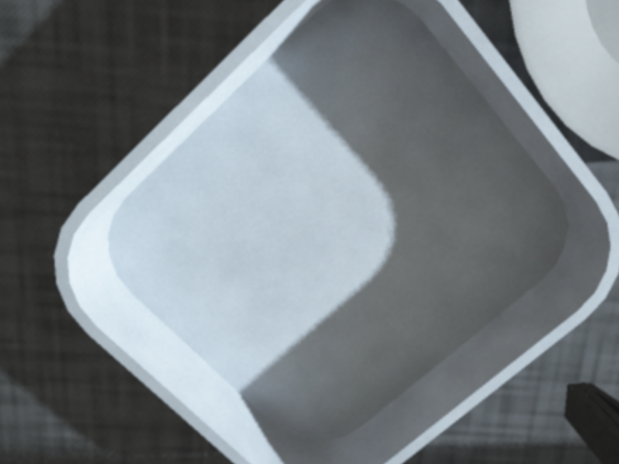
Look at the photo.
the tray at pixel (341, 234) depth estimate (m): 0.24
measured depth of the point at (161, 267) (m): 0.25
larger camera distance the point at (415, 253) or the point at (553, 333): point at (415, 253)
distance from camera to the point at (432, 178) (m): 0.23
